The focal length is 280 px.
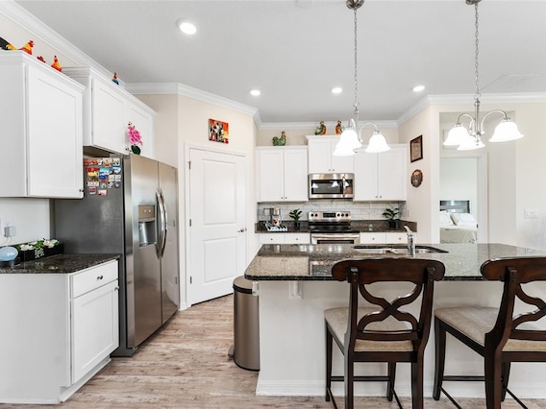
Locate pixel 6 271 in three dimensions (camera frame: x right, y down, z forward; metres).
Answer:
(-1.70, 0.43, 1.83)

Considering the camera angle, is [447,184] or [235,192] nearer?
[235,192]

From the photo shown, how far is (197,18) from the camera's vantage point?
2200 mm

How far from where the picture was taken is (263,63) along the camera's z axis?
2872 millimetres

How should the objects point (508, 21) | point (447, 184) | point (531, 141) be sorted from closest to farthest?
1. point (508, 21)
2. point (531, 141)
3. point (447, 184)

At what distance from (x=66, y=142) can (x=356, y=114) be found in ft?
7.18

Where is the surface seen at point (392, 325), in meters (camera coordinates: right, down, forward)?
(0.61, 0.62, 1.39)

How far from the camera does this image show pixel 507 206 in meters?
3.75

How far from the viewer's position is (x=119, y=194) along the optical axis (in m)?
2.35

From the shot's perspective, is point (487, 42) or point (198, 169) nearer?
point (487, 42)

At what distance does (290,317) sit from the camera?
1.84 m

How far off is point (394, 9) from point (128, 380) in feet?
11.1

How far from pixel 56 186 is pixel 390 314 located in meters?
2.37

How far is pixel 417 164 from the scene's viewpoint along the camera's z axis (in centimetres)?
413

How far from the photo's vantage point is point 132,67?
9.87 feet

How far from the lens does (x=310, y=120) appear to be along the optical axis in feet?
15.8

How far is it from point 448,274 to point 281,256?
1015 mm

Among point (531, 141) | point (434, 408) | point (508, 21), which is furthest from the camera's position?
point (531, 141)

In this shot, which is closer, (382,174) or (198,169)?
(198,169)

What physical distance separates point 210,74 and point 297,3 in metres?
1.43

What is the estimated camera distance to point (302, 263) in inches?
68.8

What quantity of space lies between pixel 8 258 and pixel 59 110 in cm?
109

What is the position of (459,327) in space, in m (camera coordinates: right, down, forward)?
(1.00, 0.66, 1.46)
